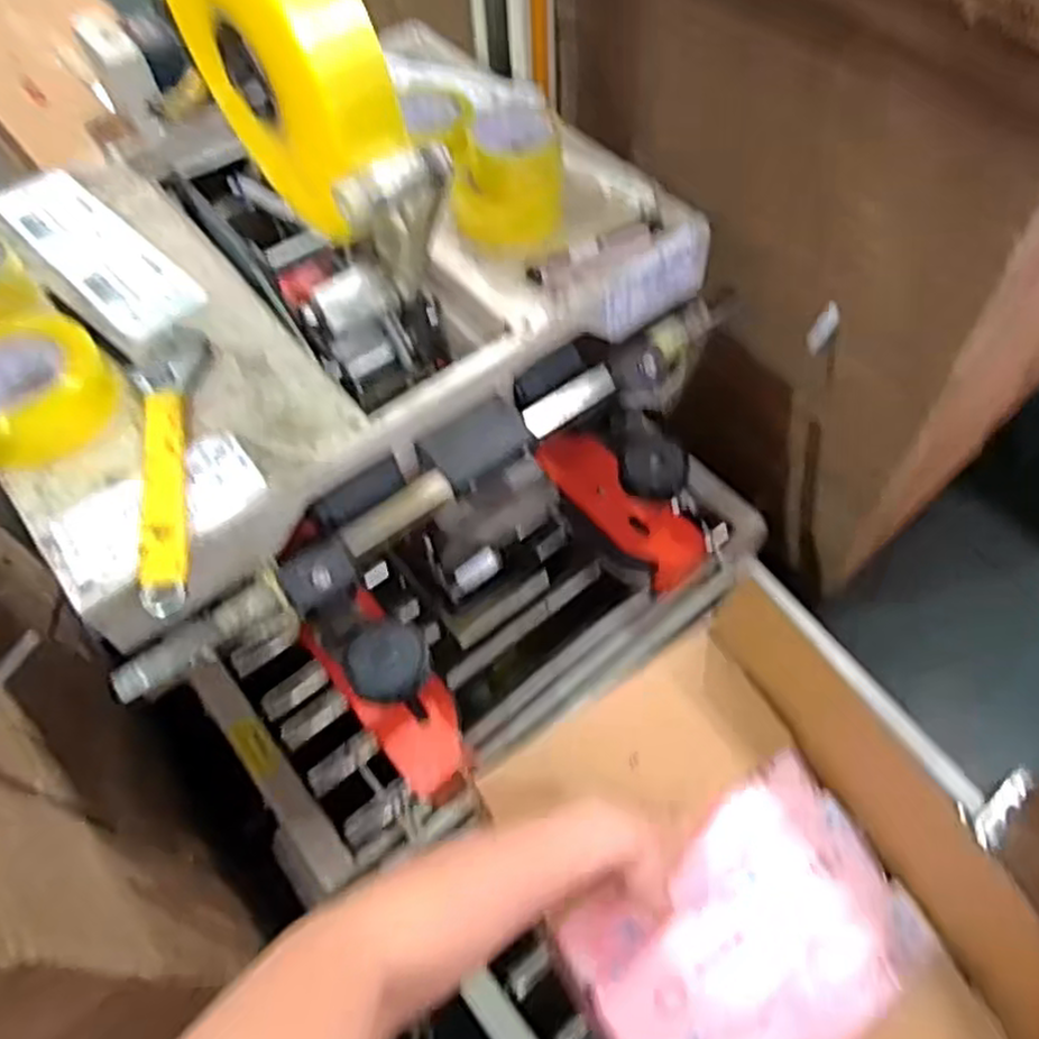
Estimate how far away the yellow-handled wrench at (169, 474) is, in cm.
68.6
